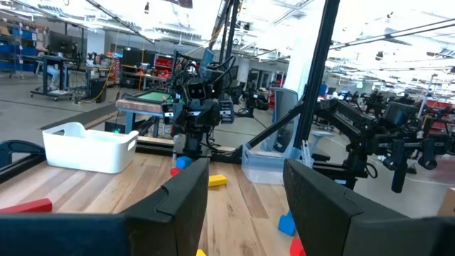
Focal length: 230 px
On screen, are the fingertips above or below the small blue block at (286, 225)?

The fingertips appear above the small blue block at (286, 225) in the picture.

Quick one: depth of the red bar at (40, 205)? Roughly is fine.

0.38 m, roughly.

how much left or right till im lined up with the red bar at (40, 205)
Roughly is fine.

Should be 0.32 m left.

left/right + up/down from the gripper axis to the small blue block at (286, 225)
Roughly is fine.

Shift 0.10 m right and 0.26 m down.

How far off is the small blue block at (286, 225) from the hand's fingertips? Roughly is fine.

The gap is 0.38 m.

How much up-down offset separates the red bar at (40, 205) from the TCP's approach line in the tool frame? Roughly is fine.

Roughly 0.19 m down.

